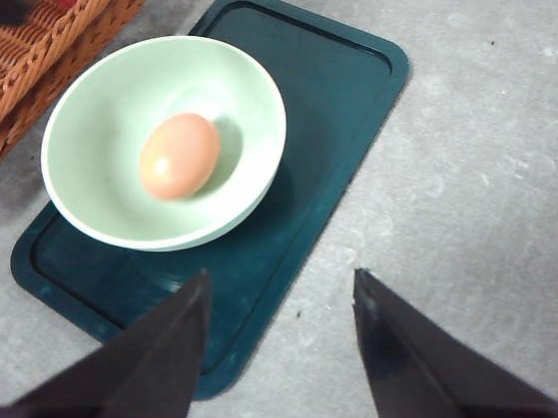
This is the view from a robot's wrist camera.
- How broad is the bowl, in cm? Reply in plain English.
- Just about 13.1cm.
- Compared to 2cm, is the egg wider?
- Yes
